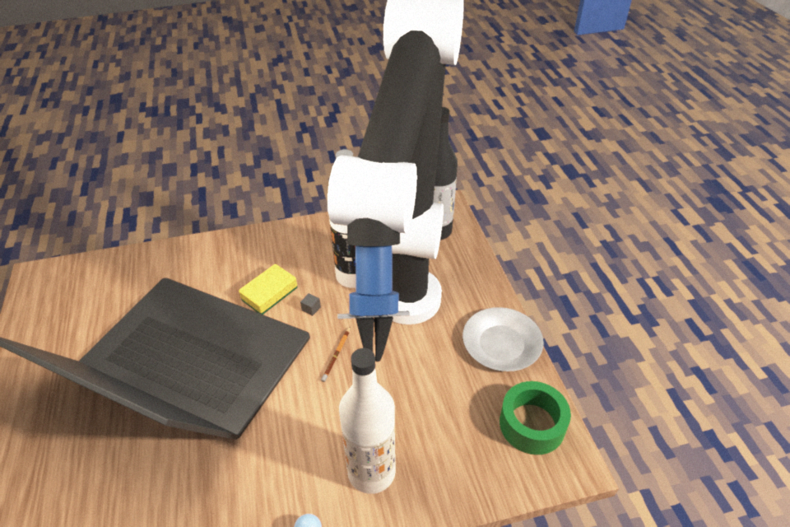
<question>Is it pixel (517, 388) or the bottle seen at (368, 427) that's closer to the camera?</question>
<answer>The bottle seen at (368, 427).</answer>
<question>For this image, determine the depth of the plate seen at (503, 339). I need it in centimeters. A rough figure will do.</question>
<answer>Approximately 113 centimeters.</answer>
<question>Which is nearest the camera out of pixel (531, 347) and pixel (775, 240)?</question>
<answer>Pixel (531, 347).</answer>
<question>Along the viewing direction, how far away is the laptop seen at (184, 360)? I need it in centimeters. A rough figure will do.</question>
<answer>Approximately 109 centimeters.</answer>
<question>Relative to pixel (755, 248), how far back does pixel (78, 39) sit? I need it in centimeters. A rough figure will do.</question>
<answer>Approximately 123 centimeters.</answer>
